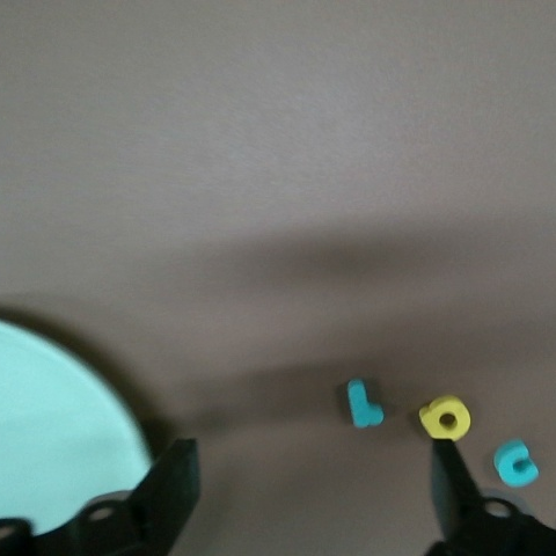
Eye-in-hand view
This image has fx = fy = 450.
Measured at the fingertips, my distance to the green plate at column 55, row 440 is 6.4in.
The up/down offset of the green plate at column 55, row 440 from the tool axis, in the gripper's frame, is 1.1in down.
